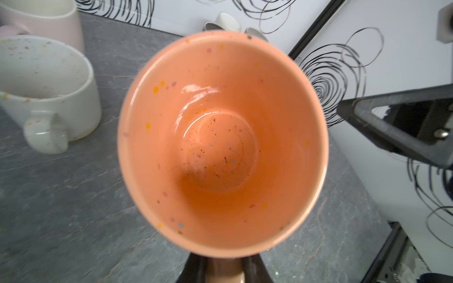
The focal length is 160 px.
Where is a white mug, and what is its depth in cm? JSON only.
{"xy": [44, 59], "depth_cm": 19.9}
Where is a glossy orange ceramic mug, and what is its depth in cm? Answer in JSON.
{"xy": [224, 143], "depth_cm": 12.5}
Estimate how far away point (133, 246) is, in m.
0.210
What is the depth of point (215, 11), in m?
0.493
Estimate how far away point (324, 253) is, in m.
0.343
